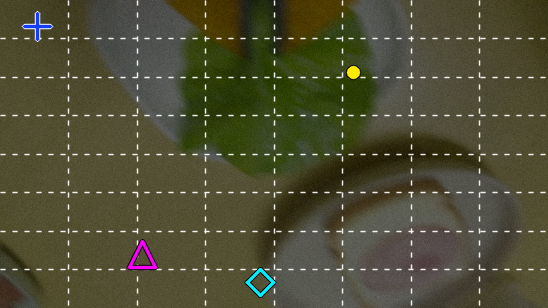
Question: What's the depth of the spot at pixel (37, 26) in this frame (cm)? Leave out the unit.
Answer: 15.5

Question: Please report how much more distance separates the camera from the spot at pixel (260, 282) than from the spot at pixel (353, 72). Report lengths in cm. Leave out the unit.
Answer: 13.8

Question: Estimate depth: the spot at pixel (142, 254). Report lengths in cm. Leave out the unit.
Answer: 27.1

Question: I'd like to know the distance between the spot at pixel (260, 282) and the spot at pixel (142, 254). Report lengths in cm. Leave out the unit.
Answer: 11.7

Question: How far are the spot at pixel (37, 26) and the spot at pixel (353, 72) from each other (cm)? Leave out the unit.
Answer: 19.2

